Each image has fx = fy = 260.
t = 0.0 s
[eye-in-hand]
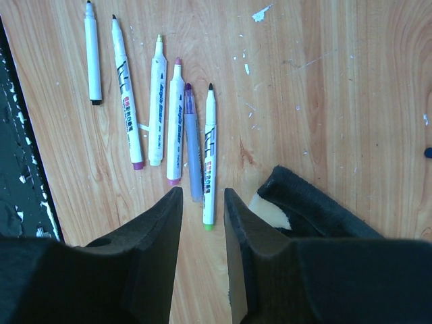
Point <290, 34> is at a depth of 21 cm.
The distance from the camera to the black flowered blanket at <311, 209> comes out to 22 cm.
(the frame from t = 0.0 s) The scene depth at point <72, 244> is 28 cm.
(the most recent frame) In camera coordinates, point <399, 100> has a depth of 21 cm.
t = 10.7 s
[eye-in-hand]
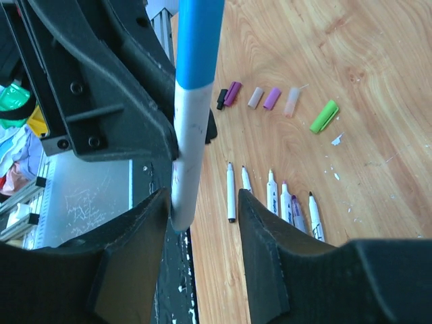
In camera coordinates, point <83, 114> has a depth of 14 cm.
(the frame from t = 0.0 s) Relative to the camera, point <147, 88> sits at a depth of 23 cm.
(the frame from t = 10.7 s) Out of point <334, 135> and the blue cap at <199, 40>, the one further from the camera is point <334, 135>.
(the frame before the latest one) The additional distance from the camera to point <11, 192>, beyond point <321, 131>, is 5 cm.
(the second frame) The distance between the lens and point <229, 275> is 32 cm.
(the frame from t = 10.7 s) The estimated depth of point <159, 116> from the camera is 10 cm.
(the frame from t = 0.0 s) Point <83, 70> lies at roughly 23 cm from the camera.
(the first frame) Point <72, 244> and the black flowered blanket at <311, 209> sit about 25 cm from each other.
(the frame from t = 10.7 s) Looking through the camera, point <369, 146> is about 27 cm away.
